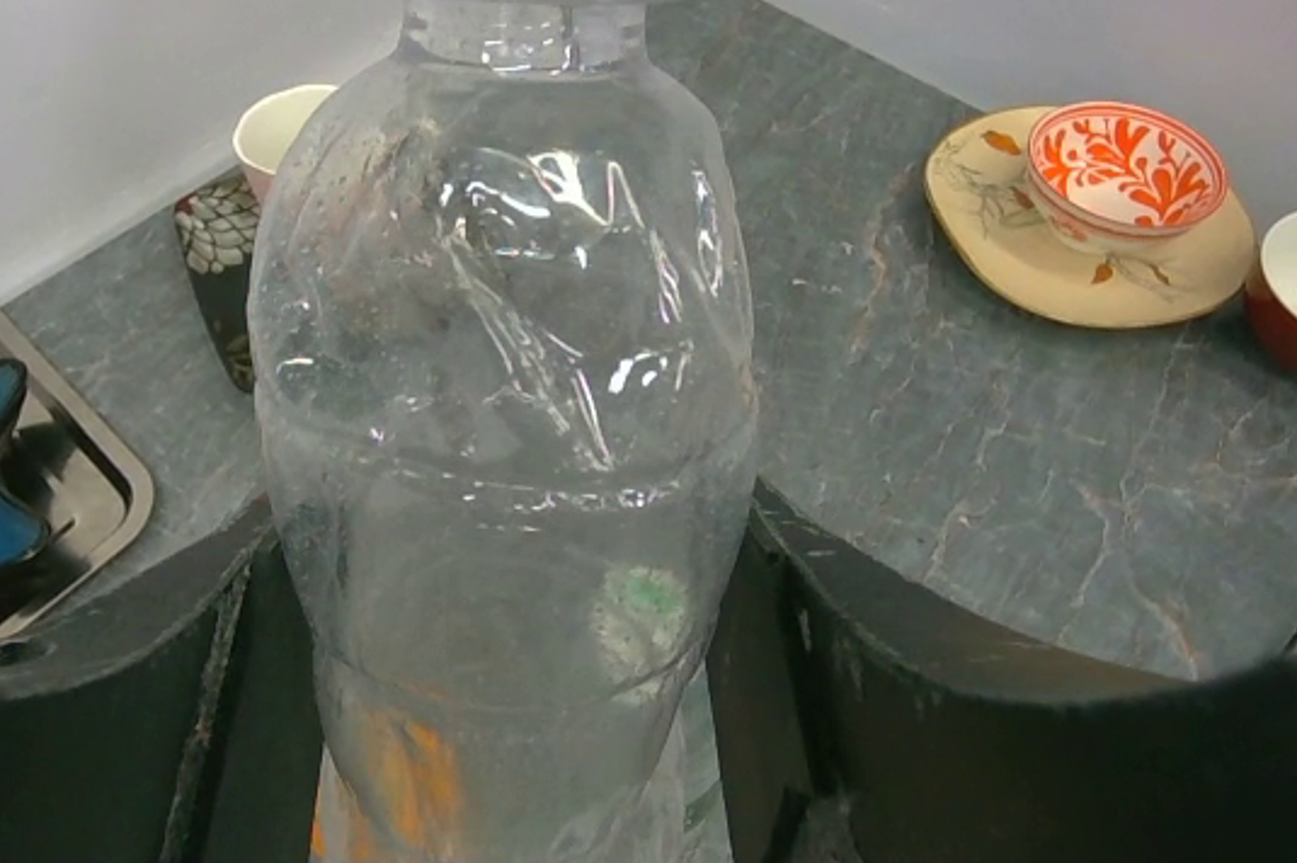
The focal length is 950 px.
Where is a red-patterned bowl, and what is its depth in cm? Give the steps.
Position in the image: (1123, 180)
Opposite edges: (1029, 178), (1227, 178)
Apparent span = 1227 − 1029 = 198 px
Actual span ≈ 11.6 cm
Depth = focal length × actual span ÷ apparent span = 950 × 11.6 ÷ 198 = 55.7 cm
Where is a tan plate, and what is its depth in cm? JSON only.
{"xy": [985, 212], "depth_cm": 63.6}
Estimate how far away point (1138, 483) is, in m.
0.529
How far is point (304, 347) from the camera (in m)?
0.092
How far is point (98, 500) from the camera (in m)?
0.560
